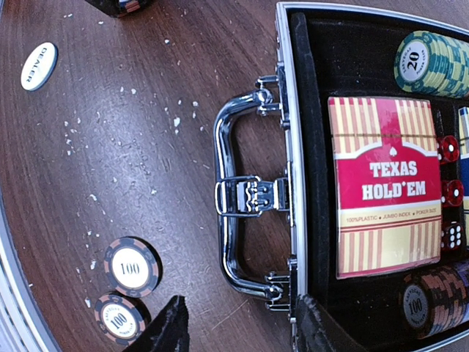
| the white dealer disc at pixel (38,67) distance (gripper tips) (cm) | 24.2 |
